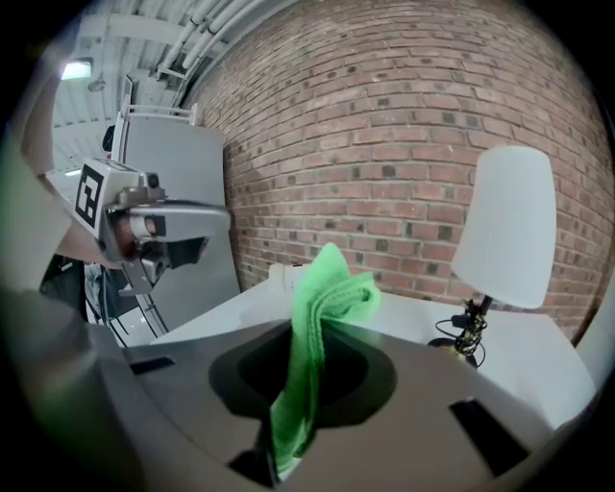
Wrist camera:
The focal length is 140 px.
**Question:** Does the spot at (294, 274) or the spot at (252, 157) sit farther from the camera?
**Answer:** The spot at (252, 157)

**Question:** Does the spot at (275, 129) or the spot at (256, 189) sit farther from the camera?
**Answer:** The spot at (256, 189)

**Question:** Does the spot at (348, 337) or the spot at (344, 199) sit farther from the camera?
**Answer:** The spot at (344, 199)

**Question:** Say how far the spot at (248, 148) is from the spot at (256, 189). Roughly is fine.
**Answer:** 23 cm

**Question:** Measure how far the spot at (252, 157) and the spot at (348, 337) are from each other. Roughly is fine.
**Answer:** 82 cm

**Question:** Check: the spot at (248, 148) nearer than 30 cm to camera? Reply YES or NO.
**Answer:** NO

